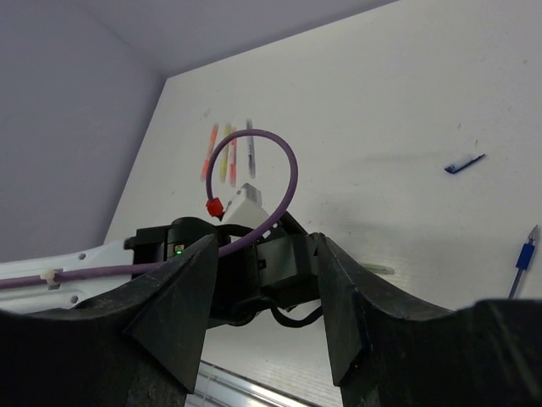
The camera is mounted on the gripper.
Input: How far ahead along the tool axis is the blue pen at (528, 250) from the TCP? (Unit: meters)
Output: 0.11 m
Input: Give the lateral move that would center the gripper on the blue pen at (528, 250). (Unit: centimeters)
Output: 28 cm to the right
